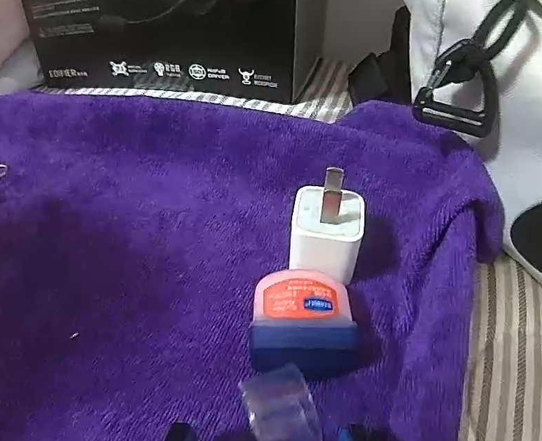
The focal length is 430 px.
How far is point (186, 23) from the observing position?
252 millimetres

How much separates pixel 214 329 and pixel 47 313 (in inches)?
2.85

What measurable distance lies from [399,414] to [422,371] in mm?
15

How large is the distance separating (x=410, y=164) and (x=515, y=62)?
65 millimetres

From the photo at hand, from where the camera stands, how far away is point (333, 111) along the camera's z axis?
0.275 meters

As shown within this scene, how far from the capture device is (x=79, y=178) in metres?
0.219

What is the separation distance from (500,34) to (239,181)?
132 mm

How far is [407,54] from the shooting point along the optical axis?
0.270 meters

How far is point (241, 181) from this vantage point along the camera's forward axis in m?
0.204

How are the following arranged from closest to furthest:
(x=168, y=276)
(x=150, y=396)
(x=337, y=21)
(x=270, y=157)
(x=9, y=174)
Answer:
(x=150, y=396) → (x=168, y=276) → (x=270, y=157) → (x=9, y=174) → (x=337, y=21)

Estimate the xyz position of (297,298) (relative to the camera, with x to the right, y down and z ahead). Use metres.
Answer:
(0.009, 0.025, 0.138)

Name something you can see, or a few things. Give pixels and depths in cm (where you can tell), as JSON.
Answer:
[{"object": "blue cap", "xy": [303, 347], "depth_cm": 12.6}, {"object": "small clear plastic cap", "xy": [282, 424]}, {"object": "white plug adapter", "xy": [327, 233], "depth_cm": 15.0}]

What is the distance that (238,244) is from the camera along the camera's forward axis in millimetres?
182

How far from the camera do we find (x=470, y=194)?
0.152m

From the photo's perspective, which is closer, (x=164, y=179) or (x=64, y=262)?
(x=64, y=262)

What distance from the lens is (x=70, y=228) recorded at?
0.191 metres

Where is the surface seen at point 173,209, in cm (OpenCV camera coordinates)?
(-4.6, -0.6, 19.8)

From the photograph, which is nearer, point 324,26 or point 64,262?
point 64,262
